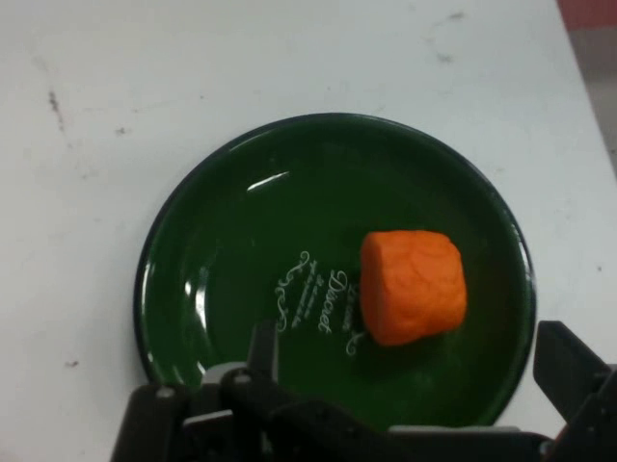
Need depth of the surface at (x=514, y=158) from the camera.
1) 180 mm 2) 844 mm 3) 1826 mm 4) 390 mm
4
What's the camera depth reading for the orange block at pixel (x=412, y=287)?
1) 297 mm 2) 161 mm
1
distance from camera to the green plate at pixel (x=222, y=232)?
1) 369 mm 2) 525 mm
1
How far is the green plate at pixel (x=222, y=232) from the surface at (x=118, y=212)?
1) 76 mm 2) 141 mm 3) 490 mm 4) 263 mm
1
